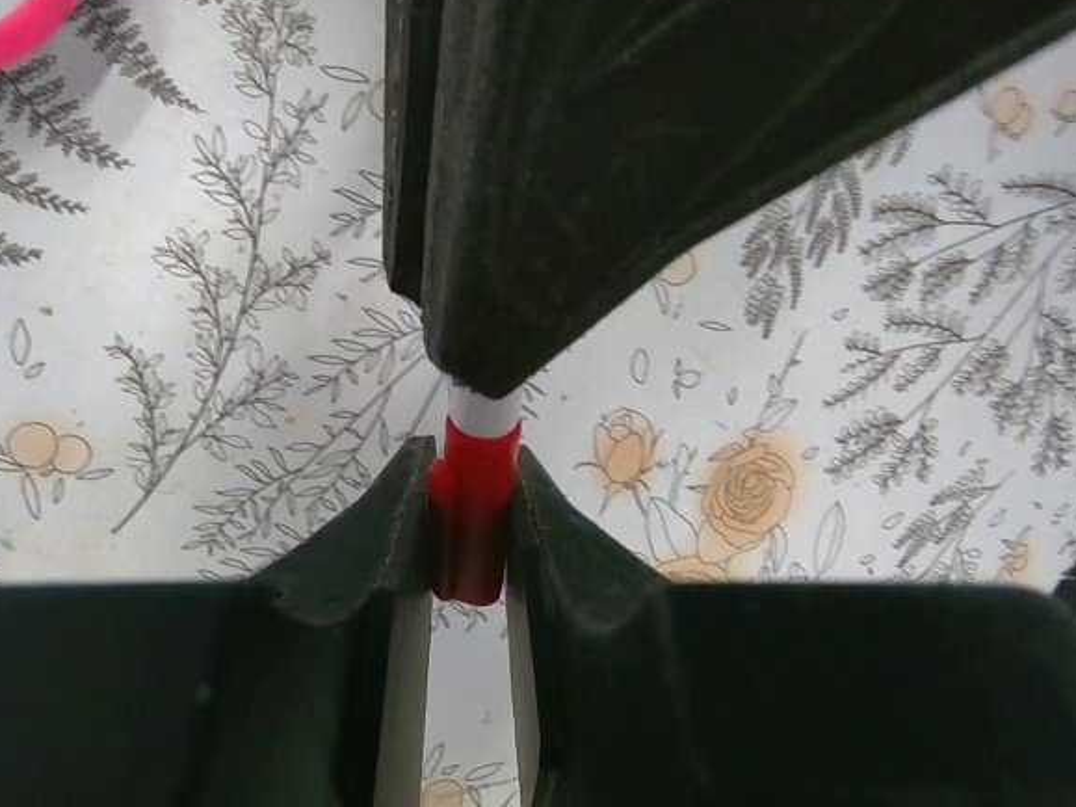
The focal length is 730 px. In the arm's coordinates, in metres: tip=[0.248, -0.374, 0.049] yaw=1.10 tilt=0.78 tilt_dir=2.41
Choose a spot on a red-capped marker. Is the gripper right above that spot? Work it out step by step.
Red-capped marker: pixel (474, 476)
Going straight down, the gripper lands at: (448, 431)
Error right in the picture ≈ -0.009 m (as if seen from straight overhead; perspective puts the point's pixel right of the landing spot)
Error up in the picture ≈ 0.007 m (as if seen from straight overhead; perspective puts the point's pixel below the landing spot)
Picture right, in the arm's axes = (cos(yaw), sin(yaw)) = (cos(1.10), sin(1.10)) = (0.454, 0.891)
Picture up, in the arm's axes = (-sin(yaw), cos(yaw)) = (-0.891, 0.454)
Move = error right × picture right + error up × picture up = -0.009 × (0.454, 0.891) + 0.007 × (-0.891, 0.454) = (-0.010, -0.005) m
New position = tip + move = (0.248, -0.374) + (-0.010, -0.005) = (0.238, -0.379) m
Length of the move = √((-0.010)² + (-0.005)²) = 0.011 m
Lined up (within 0.02 m)? 0.011 < 0.02, so yes
